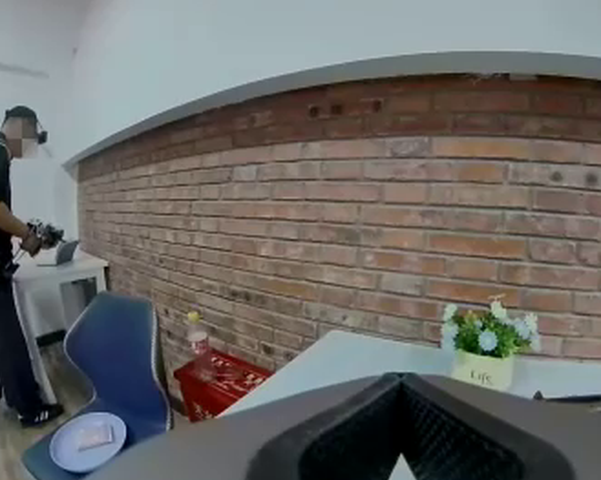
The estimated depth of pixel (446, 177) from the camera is 56.9 cm.
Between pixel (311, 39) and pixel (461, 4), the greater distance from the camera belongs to pixel (311, 39).
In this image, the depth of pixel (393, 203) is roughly 65.1 cm.
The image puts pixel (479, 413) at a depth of 6.3 cm.
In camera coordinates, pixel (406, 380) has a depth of 9.4 cm.
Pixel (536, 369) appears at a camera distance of 43.0 cm.
